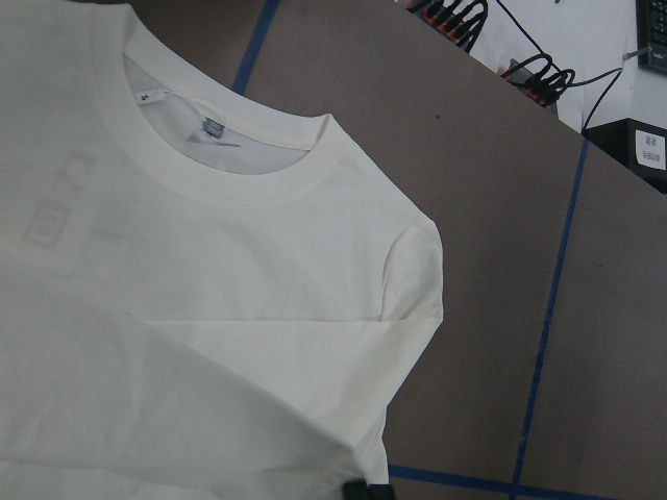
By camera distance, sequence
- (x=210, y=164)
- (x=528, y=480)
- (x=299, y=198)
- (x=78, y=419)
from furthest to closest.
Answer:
(x=528, y=480) → (x=299, y=198) → (x=210, y=164) → (x=78, y=419)

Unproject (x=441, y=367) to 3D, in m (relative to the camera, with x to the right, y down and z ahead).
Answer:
(0.101, 0.108, 0.457)

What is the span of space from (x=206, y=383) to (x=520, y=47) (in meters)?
0.61

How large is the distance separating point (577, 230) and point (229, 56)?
431 millimetres

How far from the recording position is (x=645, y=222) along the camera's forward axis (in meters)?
0.64

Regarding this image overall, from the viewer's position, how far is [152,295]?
0.33 meters

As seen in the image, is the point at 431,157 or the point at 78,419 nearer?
the point at 78,419

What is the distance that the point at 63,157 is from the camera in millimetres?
309

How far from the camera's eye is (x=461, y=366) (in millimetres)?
469

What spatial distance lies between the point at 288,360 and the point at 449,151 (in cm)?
25.3

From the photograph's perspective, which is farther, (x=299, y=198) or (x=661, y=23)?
(x=661, y=23)

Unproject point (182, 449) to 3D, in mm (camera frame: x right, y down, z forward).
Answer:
(-73, 95, 235)

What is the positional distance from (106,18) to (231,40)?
0.284 feet

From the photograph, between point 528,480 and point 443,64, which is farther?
point 528,480

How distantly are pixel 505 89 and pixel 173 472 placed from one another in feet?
1.54

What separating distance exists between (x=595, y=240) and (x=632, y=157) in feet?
0.62

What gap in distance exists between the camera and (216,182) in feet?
1.17

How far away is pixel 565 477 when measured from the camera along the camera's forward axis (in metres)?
0.54

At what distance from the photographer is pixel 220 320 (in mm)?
355

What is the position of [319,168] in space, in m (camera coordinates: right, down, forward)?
(-0.012, -0.070, 0.400)

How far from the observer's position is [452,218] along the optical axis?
1.544ft

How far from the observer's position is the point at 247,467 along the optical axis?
220 mm

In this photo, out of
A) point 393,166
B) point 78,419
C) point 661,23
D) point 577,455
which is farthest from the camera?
point 661,23
